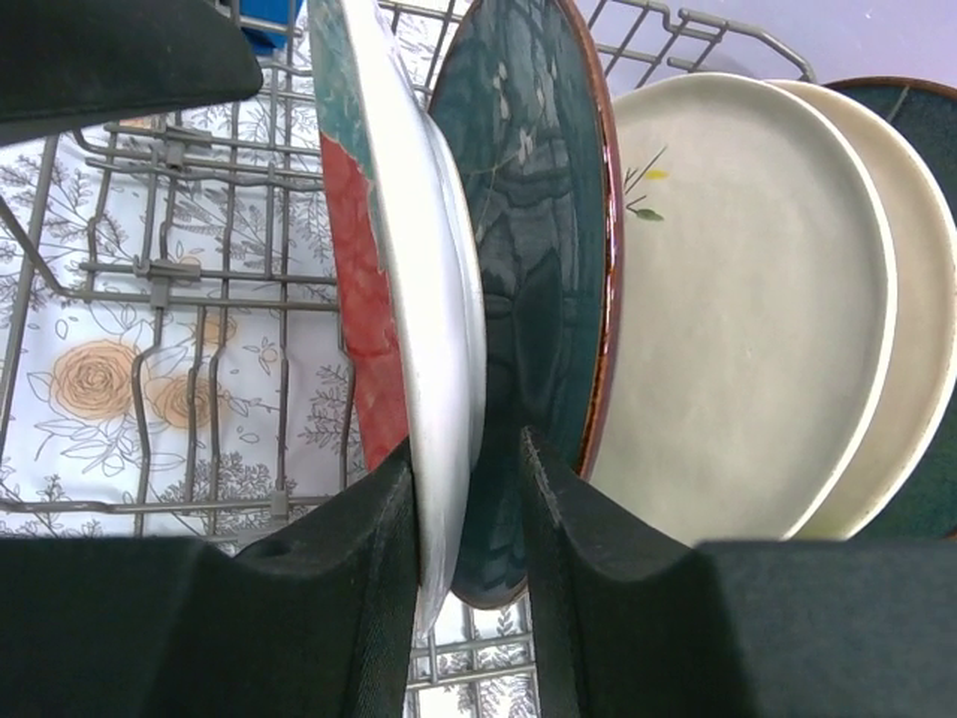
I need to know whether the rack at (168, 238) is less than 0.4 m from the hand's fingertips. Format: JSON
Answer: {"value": true}
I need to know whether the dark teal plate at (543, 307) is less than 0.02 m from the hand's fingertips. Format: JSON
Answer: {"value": false}
